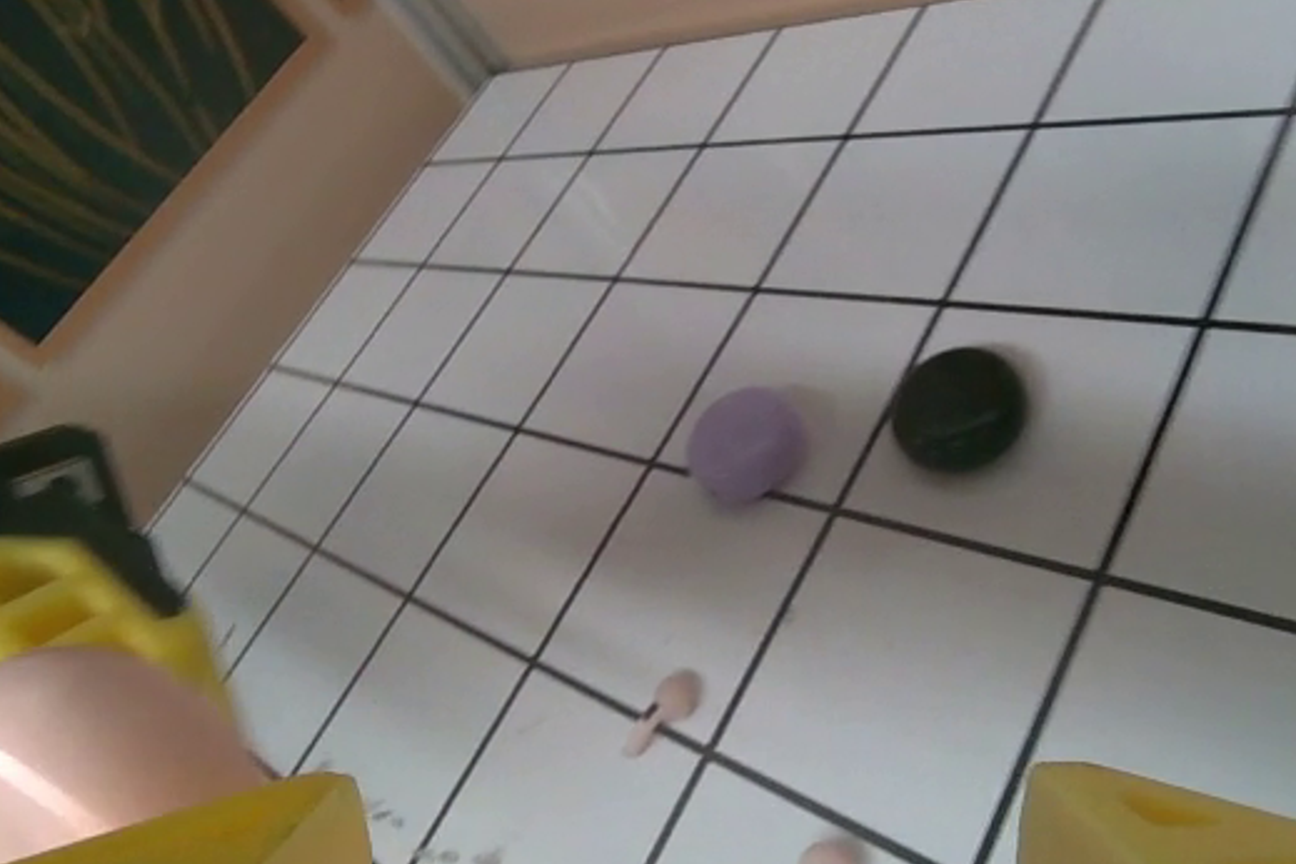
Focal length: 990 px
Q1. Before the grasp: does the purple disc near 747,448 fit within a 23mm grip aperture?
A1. No

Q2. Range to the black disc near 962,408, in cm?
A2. Somewhere near 34.3cm.

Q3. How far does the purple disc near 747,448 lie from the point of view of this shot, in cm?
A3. 39.0cm.

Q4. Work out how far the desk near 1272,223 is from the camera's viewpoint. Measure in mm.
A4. The camera is 339mm from the desk near 1272,223.

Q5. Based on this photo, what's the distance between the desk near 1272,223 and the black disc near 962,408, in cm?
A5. Around 12.5cm, point to point.

